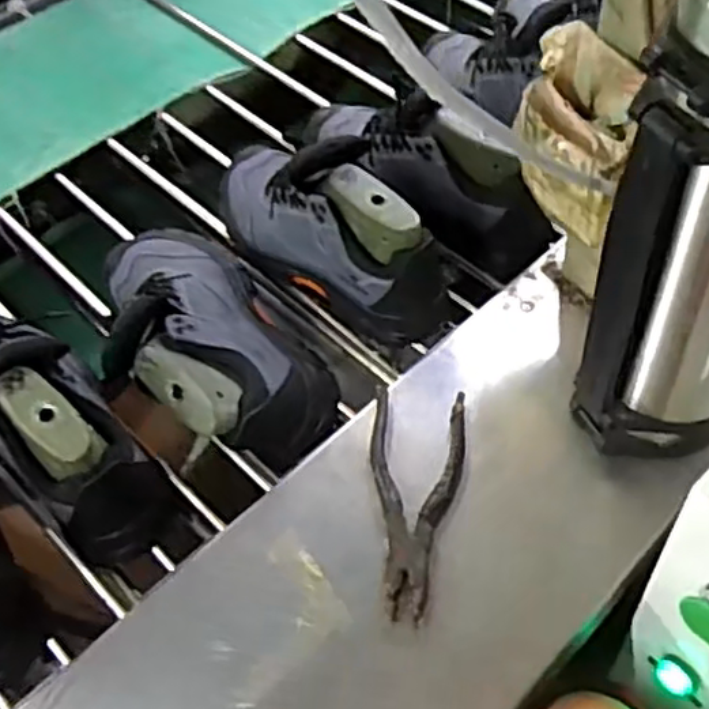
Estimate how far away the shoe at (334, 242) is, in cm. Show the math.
Edges: (264, 145), (404, 347)
True span across the view ≈ 22.6 cm
Apparent span = sqrt((404 - 264)^2 + (347 - 145)^2) = 246 px
Focal length ≈ 890 px
Distance from the camera = focal length * true span / apparent span = 890 * 22.6 / 246 = 81.8 cm
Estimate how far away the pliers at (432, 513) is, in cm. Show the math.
Edges: (381, 389), (416, 625)
True span across the view ≈ 17.9 cm
Apparent span = sqrt((416 - 381)^2 + (625 - 389)^2) = 239 px
Distance from the camera = focal length * true span / apparent span = 890 * 17.9 / 239 = 66.7 cm
